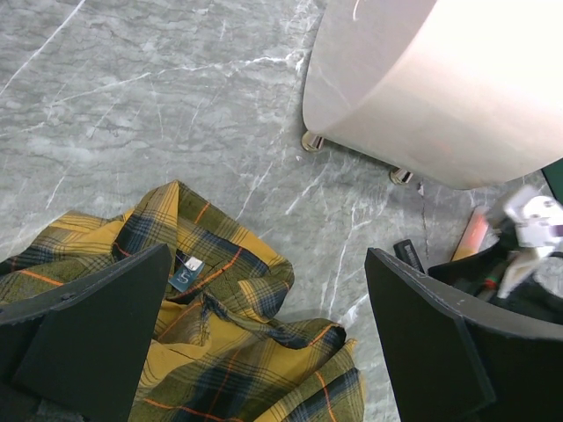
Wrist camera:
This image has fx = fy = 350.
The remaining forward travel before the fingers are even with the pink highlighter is 19 centimetres.
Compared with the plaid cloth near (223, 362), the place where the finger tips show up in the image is higher.
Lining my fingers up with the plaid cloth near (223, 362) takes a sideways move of 4 centimetres to the left.
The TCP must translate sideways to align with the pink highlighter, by 26 centimetres to the right.
